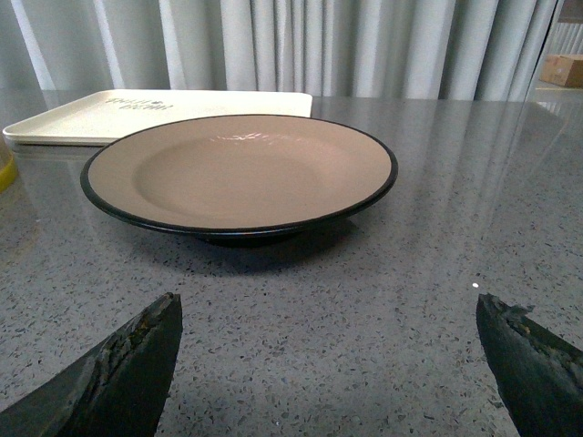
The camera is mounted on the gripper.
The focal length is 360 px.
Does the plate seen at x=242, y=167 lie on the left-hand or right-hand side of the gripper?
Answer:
Left
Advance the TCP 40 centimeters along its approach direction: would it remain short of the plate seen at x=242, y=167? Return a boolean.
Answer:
False
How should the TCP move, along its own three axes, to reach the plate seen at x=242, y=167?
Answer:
Left 5.2 centimeters, down 5.0 centimeters, forward 22.9 centimeters
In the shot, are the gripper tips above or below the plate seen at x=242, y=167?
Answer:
Below
